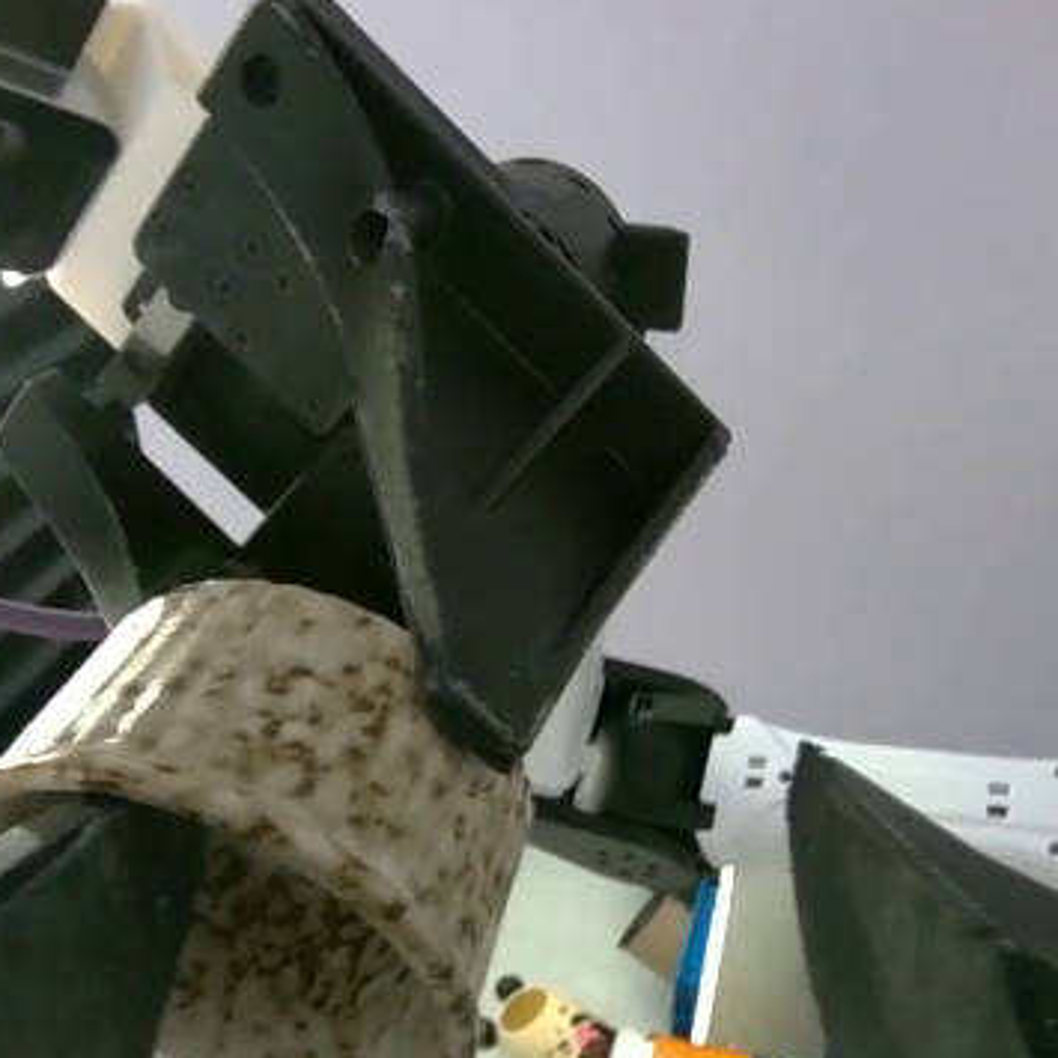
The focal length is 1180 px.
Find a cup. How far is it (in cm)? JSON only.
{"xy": [269, 844], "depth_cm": 11.9}
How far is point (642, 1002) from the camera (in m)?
3.26
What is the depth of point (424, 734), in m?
0.14
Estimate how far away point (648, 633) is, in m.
0.91
